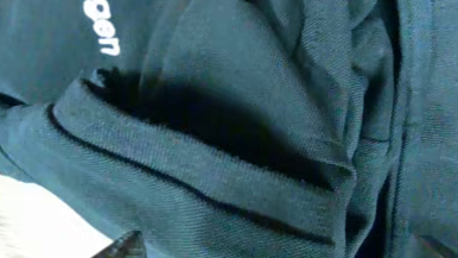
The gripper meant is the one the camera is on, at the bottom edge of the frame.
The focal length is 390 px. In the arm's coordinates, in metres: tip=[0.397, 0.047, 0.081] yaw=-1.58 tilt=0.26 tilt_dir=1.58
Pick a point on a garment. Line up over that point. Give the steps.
Garment: pixel (290, 115)
Where the gripper would land: (304, 195)
Error right in the image ≈ -0.009 m
Error up in the image ≈ 0.017 m
Image right, in the arm's axes = (cos(yaw), sin(yaw)) = (cos(-1.58), sin(-1.58)) = (-0.009, -1.000)
Image up, in the arm's axes = (-sin(yaw), cos(yaw)) = (1.000, -0.009)
Move = error right × image right + error up × image up = -0.009 × (-0.009, -1.000) + 0.017 × (1.000, -0.009) = (0.017, 0.009) m
New position = tip + move = (0.397, 0.047) + (0.017, 0.009) = (0.414, 0.056) m
Distance to move = √(0.017² + 0.009²) = 0.019 m
Lined up before moving (within 0.02 m)? 0.019 < 0.02, so yes
